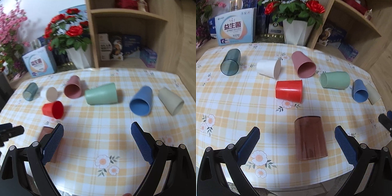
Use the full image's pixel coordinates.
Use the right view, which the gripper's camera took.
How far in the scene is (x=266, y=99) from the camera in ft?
0.830

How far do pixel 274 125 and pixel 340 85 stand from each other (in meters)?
0.263

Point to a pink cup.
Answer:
(303,65)

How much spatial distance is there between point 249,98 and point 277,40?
0.455 meters

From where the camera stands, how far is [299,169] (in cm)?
17.1

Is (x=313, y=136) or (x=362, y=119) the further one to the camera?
(x=362, y=119)

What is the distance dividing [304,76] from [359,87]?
0.761 ft

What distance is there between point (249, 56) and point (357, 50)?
758 mm

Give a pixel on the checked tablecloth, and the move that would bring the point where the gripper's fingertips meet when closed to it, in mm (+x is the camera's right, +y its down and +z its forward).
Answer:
(222,105), offset (-210, -17, 77)

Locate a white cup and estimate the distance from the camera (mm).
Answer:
[268, 68], 253 mm

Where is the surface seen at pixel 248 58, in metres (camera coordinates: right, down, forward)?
(-0.191, -0.163, 0.328)

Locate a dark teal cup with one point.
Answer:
[230,62]

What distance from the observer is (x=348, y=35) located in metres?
0.607

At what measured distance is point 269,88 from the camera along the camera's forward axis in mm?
274

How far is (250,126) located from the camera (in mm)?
202

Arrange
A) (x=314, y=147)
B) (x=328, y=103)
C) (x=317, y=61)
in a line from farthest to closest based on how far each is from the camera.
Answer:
1. (x=317, y=61)
2. (x=328, y=103)
3. (x=314, y=147)

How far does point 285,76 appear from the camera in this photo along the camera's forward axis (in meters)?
0.313

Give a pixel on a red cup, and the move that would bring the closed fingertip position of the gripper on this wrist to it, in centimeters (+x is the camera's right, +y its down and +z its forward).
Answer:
[289,91], offset (-1.5, -5.4, 9.4)

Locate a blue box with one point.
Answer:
(235, 28)

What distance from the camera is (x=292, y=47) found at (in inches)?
16.75

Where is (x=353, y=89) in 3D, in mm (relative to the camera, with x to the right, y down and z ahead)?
(281, -40, 375)

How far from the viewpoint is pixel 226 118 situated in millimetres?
194

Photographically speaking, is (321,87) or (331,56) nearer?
(321,87)
